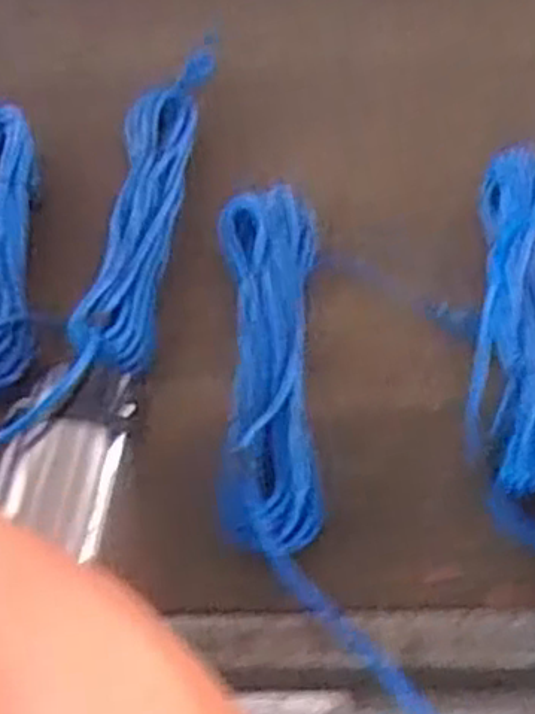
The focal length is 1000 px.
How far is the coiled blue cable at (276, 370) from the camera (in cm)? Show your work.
Opposite edges: (278, 185), (278, 548)
True size: about 29.4 cm
Size in pixels = 548 - 185 = 363 px
Distance = focal length * true size / size in pixels = 1000 * 29.4 / 363 = 81.0 cm
